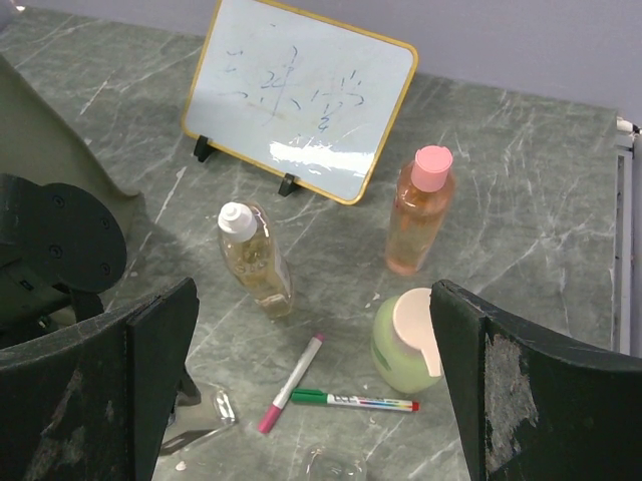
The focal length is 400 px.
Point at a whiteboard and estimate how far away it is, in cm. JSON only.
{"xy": [297, 94], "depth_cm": 52.8}
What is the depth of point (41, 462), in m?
0.068
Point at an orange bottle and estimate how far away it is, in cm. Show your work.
Location: (426, 180)
Endpoints: (393, 205), (444, 215)
Apparent span = √((444 − 393)² + (215 − 205)²) = 52 px
Physical span ≈ 4.8 cm
Depth = focal length × physical span / apparent span = 400 × 4.8 / 52 = 36.9 cm
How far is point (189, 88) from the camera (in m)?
0.662
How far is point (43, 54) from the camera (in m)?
0.723
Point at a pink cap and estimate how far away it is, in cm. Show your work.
Location: (433, 160)
Endpoints: (426, 191), (436, 147)
Apparent span = √((436 − 426)² + (191 − 147)²) = 45 px
Physical span ≈ 3.9 cm
Depth = focal length × physical span / apparent span = 400 × 3.9 / 45 = 34.7 cm
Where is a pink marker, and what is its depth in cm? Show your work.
Location: (311, 351)
Endpoints: (261, 432), (321, 335)
Apparent span = √((321 − 261)² + (432 − 335)²) = 114 px
Physical span ≈ 12.3 cm
Depth = focal length × physical span / apparent span = 400 × 12.3 / 114 = 43.2 cm
